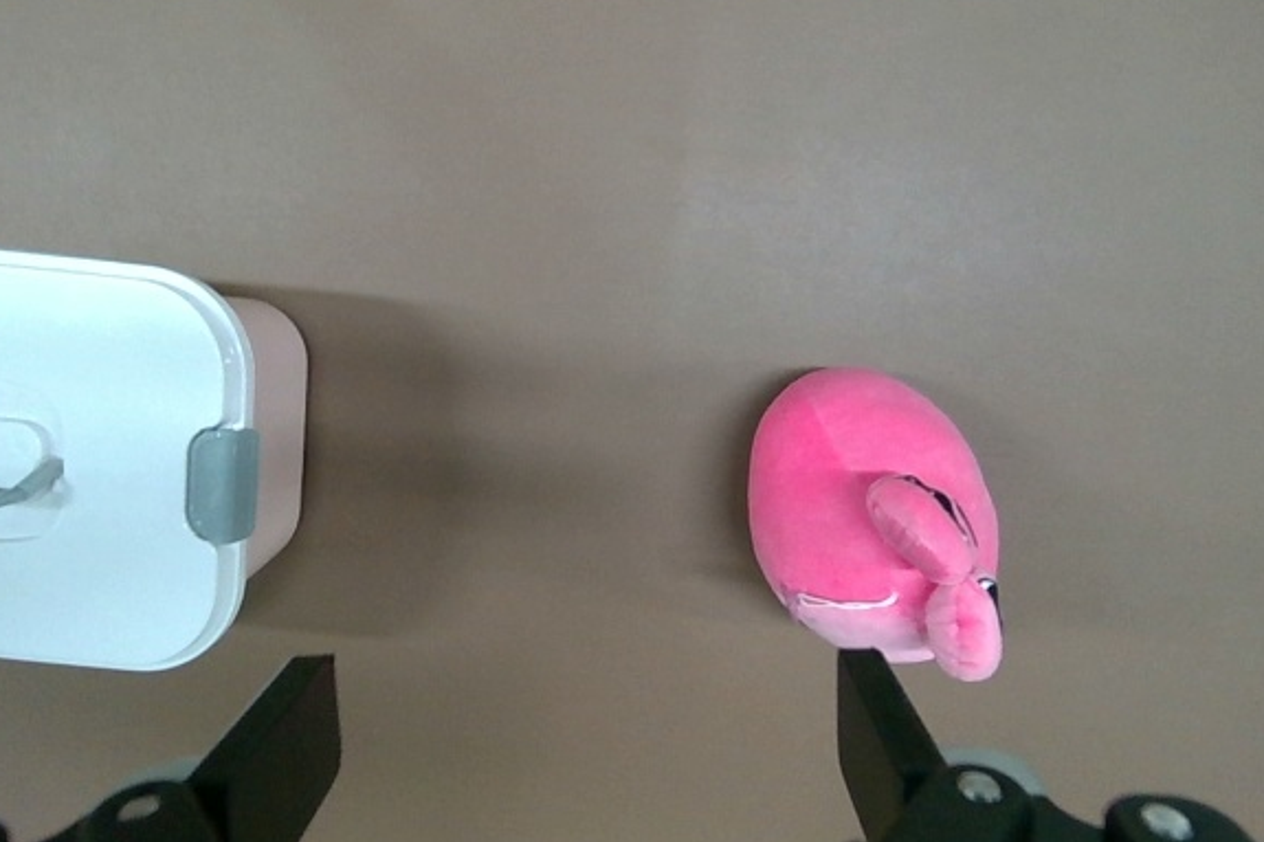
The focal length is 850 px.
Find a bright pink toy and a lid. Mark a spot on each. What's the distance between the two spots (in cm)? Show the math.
Bright pink toy: at (871, 513), depth ≈ 44.0 cm
Lid: at (95, 381), depth ≈ 47.1 cm
Gap across the image ≈ 42.9 cm
Depth gap = 47.1 - 44.0 = 3.1 cm
Total distance = √(gap across the image² + depth gap²) = √(42.9² + 3.1²) = 43.0 cm
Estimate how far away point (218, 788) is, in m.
0.114
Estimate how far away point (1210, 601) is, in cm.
60.4
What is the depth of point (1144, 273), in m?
0.586
